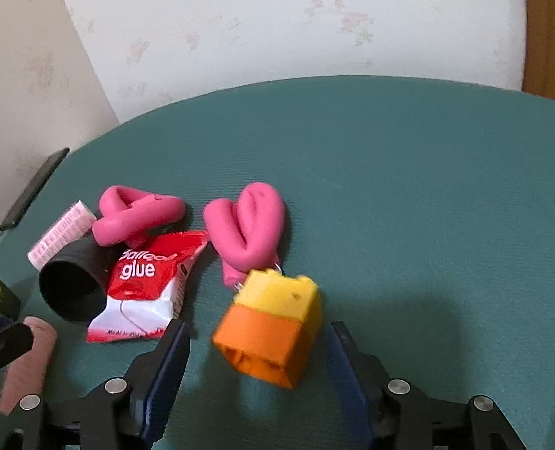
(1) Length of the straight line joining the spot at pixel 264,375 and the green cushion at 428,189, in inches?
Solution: About 5.3 inches
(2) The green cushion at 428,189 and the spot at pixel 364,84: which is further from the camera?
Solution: The spot at pixel 364,84
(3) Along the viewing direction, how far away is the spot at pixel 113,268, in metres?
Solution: About 0.166 metres
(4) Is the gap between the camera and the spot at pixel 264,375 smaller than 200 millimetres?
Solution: Yes
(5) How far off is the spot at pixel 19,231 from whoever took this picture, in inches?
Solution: About 11.4 inches
